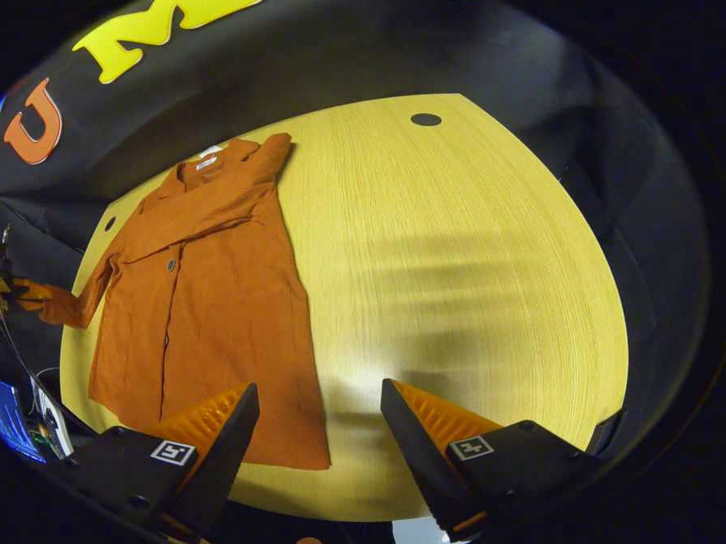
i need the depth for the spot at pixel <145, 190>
19.2in
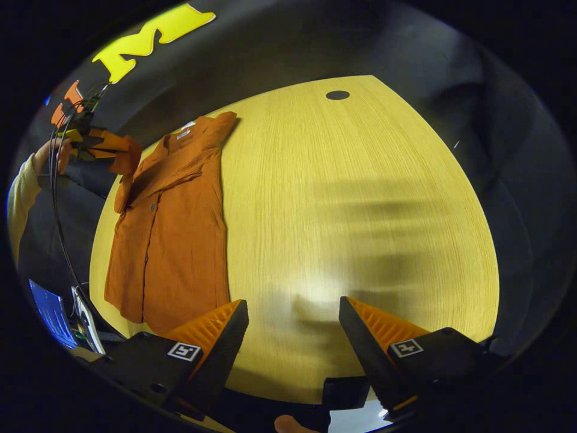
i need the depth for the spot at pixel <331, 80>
16.5in
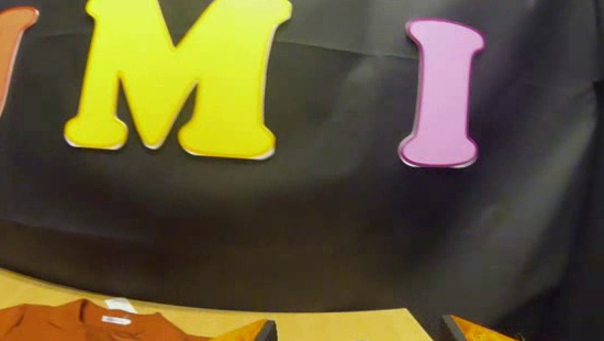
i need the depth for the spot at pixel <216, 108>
21.1in
